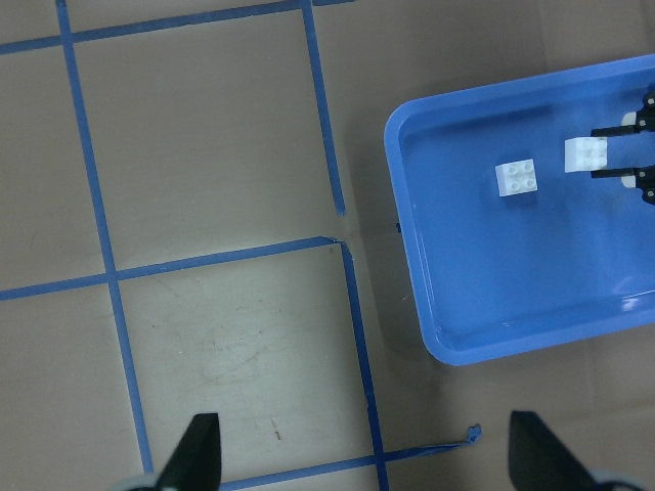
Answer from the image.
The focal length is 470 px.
The tray at (512, 297) lies at a distance from point (324, 235) of about 8.2 in.
The camera sees the tray at (512, 297) at a depth of 19.8 in.
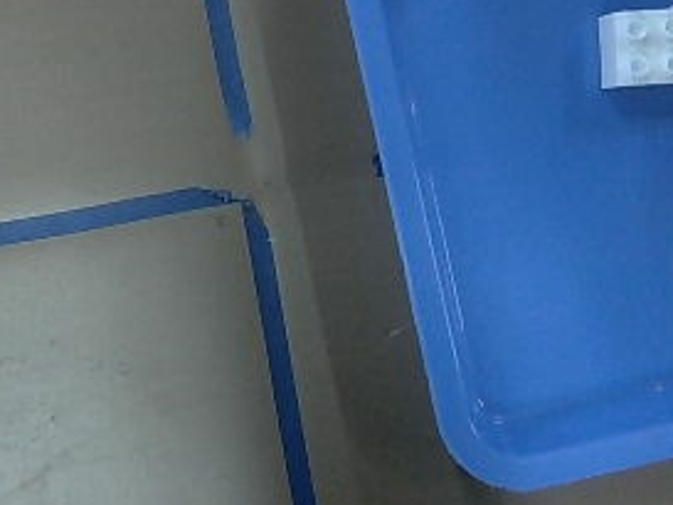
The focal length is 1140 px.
Point (491, 415) lies at a distance from the tray at (627, 311) of about 3.0 in.
The camera sees the tray at (627, 311) at a depth of 20.8 in.
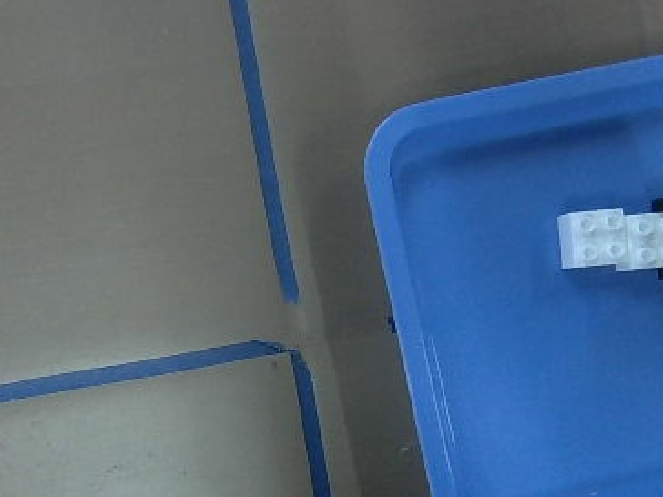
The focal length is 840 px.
The tray at (552, 445) lies at a distance from point (11, 390) of about 12.7 in.
The camera sees the tray at (552, 445) at a depth of 20.0 in.
